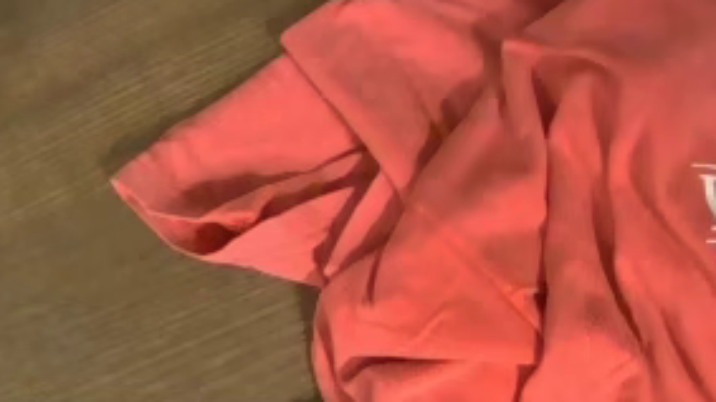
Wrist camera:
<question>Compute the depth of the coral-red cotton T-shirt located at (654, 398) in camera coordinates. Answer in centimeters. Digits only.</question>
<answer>30.7</answer>
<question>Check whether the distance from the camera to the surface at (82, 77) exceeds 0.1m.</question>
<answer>Yes</answer>
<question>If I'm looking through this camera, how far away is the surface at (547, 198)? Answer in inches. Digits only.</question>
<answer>12.5</answer>
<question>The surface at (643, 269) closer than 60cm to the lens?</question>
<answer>Yes</answer>
